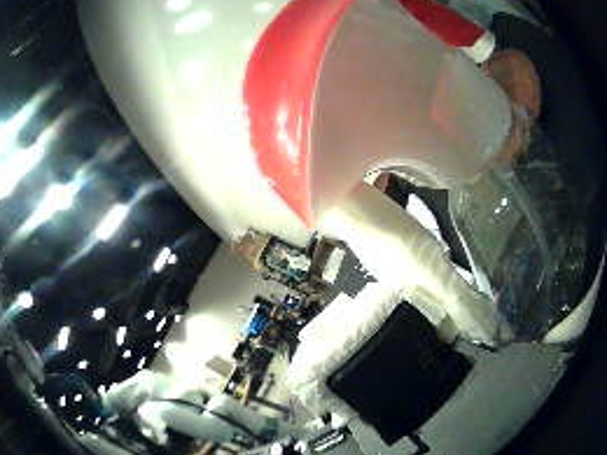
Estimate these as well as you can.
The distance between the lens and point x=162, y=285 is 3.9 m.
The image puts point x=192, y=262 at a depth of 4.9 m.
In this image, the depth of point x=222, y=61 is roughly 0.6 m.
